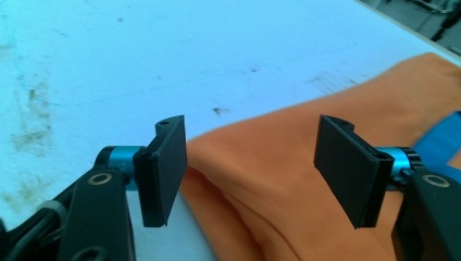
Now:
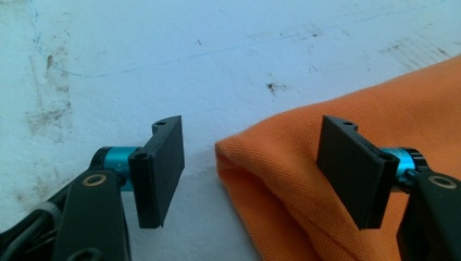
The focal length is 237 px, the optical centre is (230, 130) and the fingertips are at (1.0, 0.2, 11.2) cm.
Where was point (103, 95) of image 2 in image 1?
[79, 119]
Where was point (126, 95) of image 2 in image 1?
[98, 119]
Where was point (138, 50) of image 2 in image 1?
[108, 84]
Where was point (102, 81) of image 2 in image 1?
[77, 108]
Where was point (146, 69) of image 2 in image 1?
[114, 98]
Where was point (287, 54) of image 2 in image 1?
[231, 85]
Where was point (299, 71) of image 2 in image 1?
[240, 98]
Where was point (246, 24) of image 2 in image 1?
[198, 63]
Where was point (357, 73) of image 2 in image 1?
[286, 98]
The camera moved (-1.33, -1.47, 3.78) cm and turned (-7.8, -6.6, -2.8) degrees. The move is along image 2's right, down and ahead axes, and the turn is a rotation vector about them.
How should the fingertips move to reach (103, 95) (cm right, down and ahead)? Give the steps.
Match in image 1: (79, 119)
Lens distortion: small
Without the rotation = (79, 119) rotated by (7.8, 6.6, 2.8) degrees = (114, 82)
Disparity in y = 82 - 95 = -13 px
Pixels from centre = 82 - 130 = -48 px
Depth = (focal length · move down - pixels from centre · move ahead) / disparity = (237 · (-1.47) - (-48) · 3.78) / (-13) = (-348.39 - (-181.44)) / (-13) = -166.95 / (-13) = 12.8 cm
Right of the camera = (x - centre x) · depth / focal length = (103 - 230) · 12.8 / 237 = -6.9 cm
Down from the camera = (y - centre y) · depth / focal length = (95 - 130) · 12.8 / 237 = -1.9 cm
Offset = (right, down, depth) - fingertips = (-6.9, -1.9, 12.8) - (1.0, 0.2, 11.2) = (-7.9, -2.1, 1.6) cm
Between the fingers? no
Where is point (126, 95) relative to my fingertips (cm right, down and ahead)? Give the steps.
Match in image 1: (98, 119)
Lens distortion: small
Without the rotation = (98, 119) rotated by (7.8, 6.6, 2.8) degrees = (131, 82)
Disparity in y = 82 - 95 = -13 px
Pixels from centre = 82 - 130 = -48 px
Depth = (focal length · move down - pixels from centre · move ahead) / disparity = (237 · (-1.47) - (-48) · 3.78) / (-13) = (-348.39 - (-181.44)) / (-13) = -166.95 / (-13) = 12.8 cm
Right of the camera = (x - centre x) · depth / focal length = (126 - 230) · 12.8 / 237 = -5.6 cm
Down from the camera = (y - centre y) · depth / focal length = (95 - 130) · 12.8 / 237 = -1.9 cm
Offset = (right, down, depth) - fingertips = (-5.6, -1.9, 12.8) - (1.0, 0.2, 11.2) = (-6.6, -2.1, 1.6) cm
Between the fingers? no
